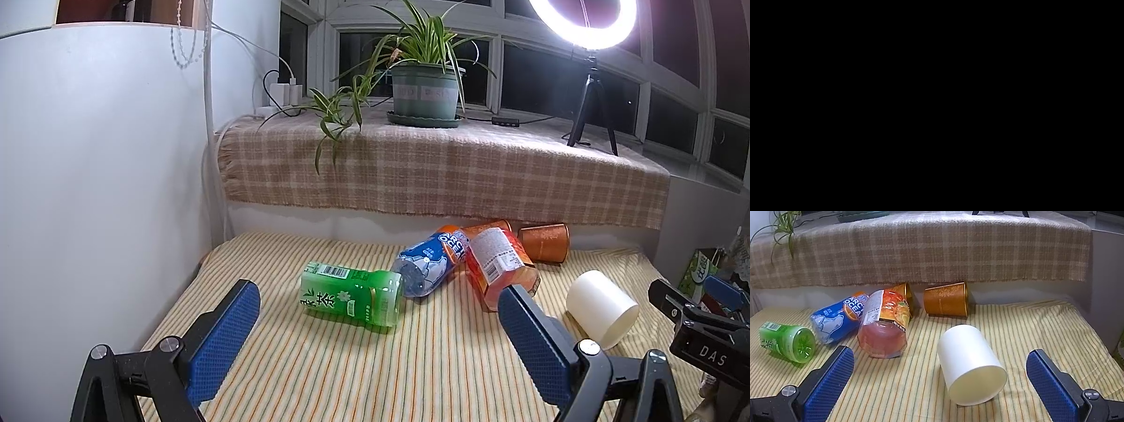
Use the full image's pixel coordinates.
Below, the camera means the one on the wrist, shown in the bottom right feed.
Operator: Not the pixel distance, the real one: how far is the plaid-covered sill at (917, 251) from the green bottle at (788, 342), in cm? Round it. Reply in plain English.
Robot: The green bottle at (788, 342) lies at a distance from the plaid-covered sill at (917, 251) of about 30 centimeters.
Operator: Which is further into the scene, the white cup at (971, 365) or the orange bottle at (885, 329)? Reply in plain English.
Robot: Of the pair the white cup at (971, 365) and the orange bottle at (885, 329), the one farther out is the orange bottle.
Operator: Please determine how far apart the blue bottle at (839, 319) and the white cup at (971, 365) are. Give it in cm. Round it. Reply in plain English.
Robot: The blue bottle at (839, 319) and the white cup at (971, 365) are 25 centimeters apart.
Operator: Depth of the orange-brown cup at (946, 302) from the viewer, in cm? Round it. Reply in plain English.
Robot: The camera's distance to the orange-brown cup at (946, 302) comes out to 42 centimeters.
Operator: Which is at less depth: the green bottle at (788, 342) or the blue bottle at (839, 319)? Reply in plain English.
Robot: The nearer to the camera, of the green bottle at (788, 342) and the blue bottle at (839, 319), is the green bottle.
